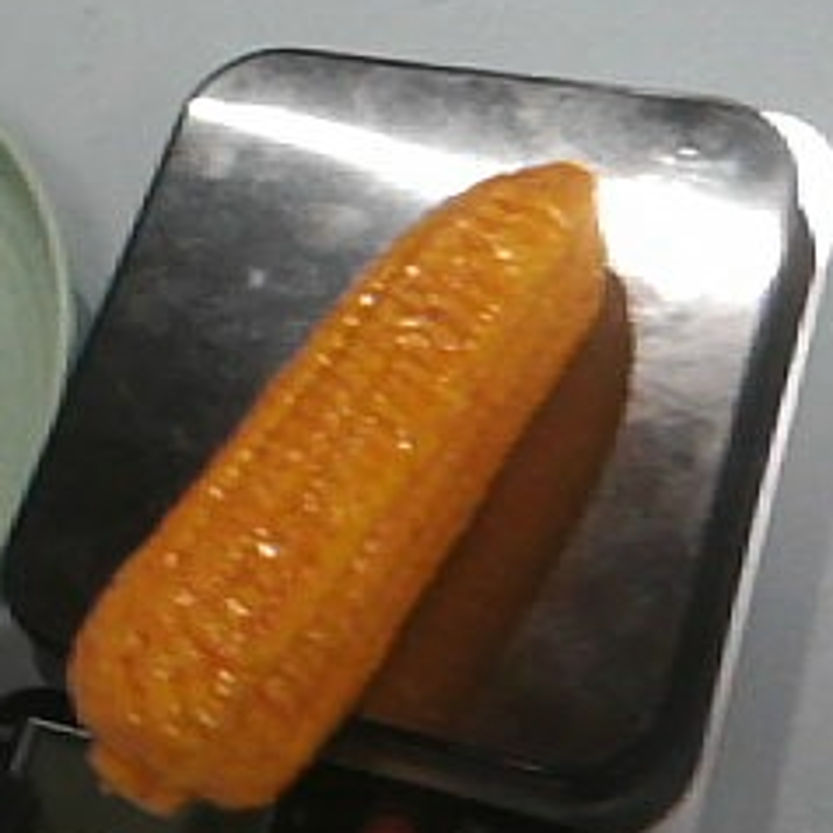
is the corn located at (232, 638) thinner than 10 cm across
Yes.
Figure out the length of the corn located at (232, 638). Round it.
13 cm.
